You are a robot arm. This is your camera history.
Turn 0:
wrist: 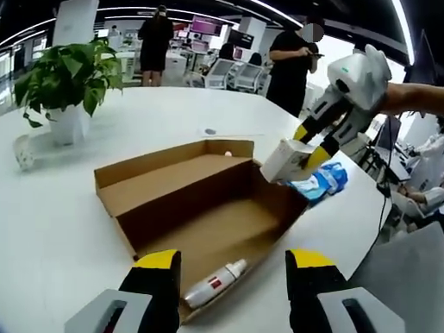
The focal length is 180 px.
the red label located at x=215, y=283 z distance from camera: 22 centimetres.
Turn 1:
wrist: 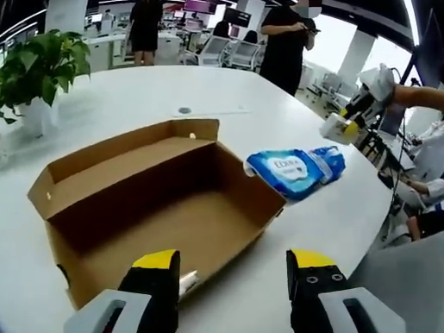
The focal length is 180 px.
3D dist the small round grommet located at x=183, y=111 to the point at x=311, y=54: 547 centimetres.
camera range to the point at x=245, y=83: 91 centimetres.
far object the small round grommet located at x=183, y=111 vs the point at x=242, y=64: The point at x=242, y=64.
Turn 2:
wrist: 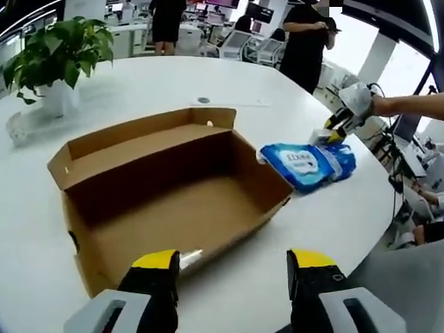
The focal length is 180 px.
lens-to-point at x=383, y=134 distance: 69 centimetres.
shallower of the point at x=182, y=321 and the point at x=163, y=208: The point at x=182, y=321.
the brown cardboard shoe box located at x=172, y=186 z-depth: 32 centimetres.
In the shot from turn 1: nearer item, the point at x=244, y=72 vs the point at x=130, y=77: The point at x=130, y=77.
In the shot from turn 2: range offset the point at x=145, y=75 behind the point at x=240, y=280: 42 centimetres.
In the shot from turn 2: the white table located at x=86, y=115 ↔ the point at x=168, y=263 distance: 53 centimetres.
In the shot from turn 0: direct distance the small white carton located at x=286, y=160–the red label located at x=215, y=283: 20 centimetres.
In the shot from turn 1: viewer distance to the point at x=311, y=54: 414 centimetres.
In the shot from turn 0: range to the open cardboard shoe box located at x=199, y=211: 35 centimetres.
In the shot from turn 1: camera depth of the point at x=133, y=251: 22 centimetres.
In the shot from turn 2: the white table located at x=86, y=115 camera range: 41 centimetres.
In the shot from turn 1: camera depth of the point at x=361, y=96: 32 centimetres.
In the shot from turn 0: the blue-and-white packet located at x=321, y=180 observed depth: 48 centimetres.
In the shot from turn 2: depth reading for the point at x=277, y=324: 18 centimetres.
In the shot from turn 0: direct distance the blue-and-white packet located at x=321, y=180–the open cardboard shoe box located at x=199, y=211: 37 centimetres.
